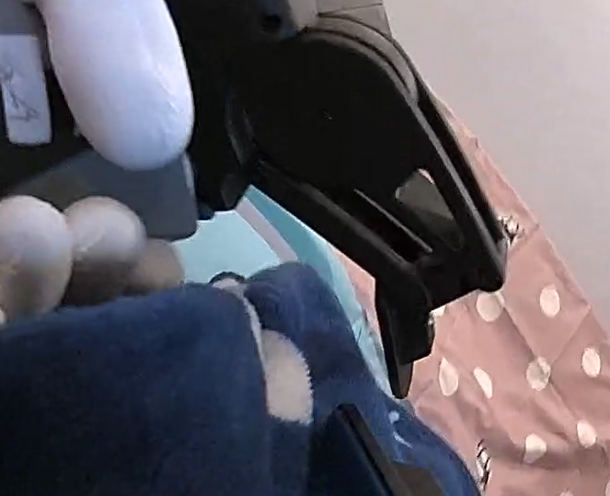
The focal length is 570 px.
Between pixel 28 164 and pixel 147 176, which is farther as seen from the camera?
pixel 147 176

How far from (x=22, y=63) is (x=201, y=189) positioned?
0.07m

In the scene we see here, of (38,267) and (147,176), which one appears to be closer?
(38,267)

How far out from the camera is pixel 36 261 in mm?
74

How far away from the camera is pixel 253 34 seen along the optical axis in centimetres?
11.0

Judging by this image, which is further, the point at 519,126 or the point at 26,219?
the point at 519,126

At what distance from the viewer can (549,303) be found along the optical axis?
1.27 metres

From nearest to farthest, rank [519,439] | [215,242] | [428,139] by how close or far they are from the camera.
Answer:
[428,139], [215,242], [519,439]

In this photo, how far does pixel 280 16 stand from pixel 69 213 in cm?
5.6

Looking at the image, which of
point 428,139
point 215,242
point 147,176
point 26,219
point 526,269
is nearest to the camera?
point 26,219

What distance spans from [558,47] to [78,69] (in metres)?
1.58

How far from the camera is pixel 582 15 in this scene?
136.2 centimetres

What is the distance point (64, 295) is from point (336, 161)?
75mm

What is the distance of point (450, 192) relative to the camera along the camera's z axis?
138 mm

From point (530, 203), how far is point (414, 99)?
53.91 inches

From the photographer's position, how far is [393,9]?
1431 mm

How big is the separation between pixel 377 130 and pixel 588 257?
1435 millimetres

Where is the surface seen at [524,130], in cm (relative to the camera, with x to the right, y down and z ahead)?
(58.4, -30.2, 138.1)

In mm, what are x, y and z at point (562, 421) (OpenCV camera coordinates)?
(614, 378, 1172)

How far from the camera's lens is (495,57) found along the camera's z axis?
4.563 feet

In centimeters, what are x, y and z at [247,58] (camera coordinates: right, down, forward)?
(-1.1, -4.0, 11.5)

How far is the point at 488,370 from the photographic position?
1.14m

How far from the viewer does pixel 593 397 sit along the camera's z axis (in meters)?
1.24
